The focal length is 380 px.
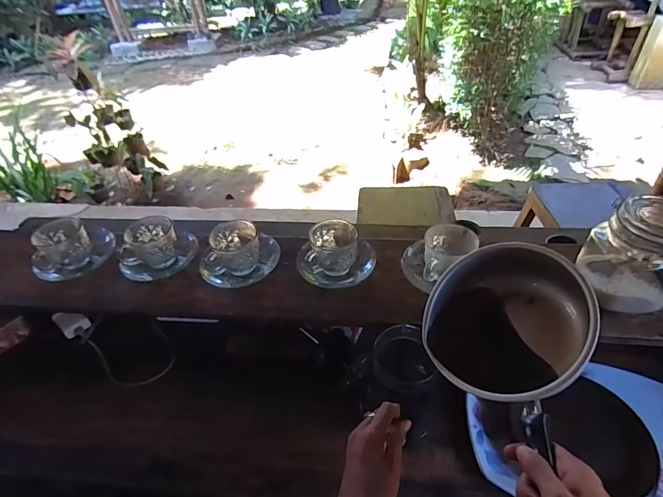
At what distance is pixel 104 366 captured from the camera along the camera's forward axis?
2.388ft

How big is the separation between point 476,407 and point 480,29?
8.348ft

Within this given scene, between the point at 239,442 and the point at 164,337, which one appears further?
the point at 164,337

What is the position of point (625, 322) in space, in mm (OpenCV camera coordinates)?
(445, 112, 574)

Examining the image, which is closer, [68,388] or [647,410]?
[647,410]

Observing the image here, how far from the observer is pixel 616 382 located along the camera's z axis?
25.10 inches

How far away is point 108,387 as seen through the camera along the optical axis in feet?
2.296

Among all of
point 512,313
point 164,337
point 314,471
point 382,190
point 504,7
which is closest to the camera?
point 512,313

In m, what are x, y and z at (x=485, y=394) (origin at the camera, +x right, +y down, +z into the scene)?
(0.175, 0.166, 0.431)

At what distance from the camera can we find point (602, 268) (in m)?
0.582

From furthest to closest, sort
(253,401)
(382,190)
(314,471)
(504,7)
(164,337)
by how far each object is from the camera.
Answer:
(504,7) → (382,190) → (164,337) → (253,401) → (314,471)

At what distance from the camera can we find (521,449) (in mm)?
356

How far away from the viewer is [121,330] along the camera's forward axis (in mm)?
769

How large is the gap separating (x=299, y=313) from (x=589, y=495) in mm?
400

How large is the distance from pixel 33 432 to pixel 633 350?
1017 mm

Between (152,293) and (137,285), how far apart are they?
36 millimetres

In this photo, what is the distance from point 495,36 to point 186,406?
2.748 m

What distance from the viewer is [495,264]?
51.7 cm

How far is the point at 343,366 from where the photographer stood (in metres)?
0.646

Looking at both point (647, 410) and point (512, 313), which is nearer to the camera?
point (512, 313)

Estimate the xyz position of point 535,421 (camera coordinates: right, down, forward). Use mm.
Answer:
(205, 173, 380)

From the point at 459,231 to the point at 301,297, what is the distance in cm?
28.2

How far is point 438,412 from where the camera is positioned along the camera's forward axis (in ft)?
1.981
